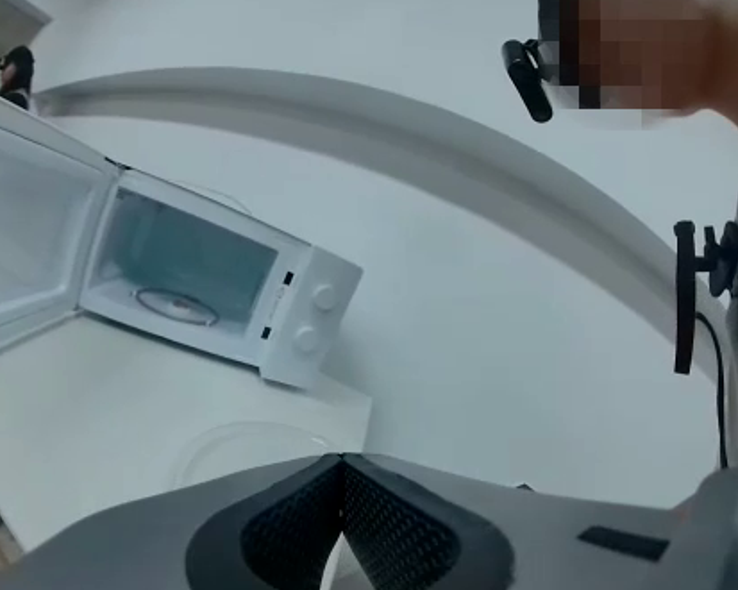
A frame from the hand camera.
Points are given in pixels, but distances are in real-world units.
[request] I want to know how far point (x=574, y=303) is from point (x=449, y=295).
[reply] 37.8 cm
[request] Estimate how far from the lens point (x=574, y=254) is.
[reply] 70.1 cm
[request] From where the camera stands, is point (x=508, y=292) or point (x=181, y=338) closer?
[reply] point (x=181, y=338)
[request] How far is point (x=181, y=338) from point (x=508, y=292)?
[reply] 77.8 cm
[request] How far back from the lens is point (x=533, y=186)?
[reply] 71.7 cm
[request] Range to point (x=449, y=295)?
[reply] 73.2 cm
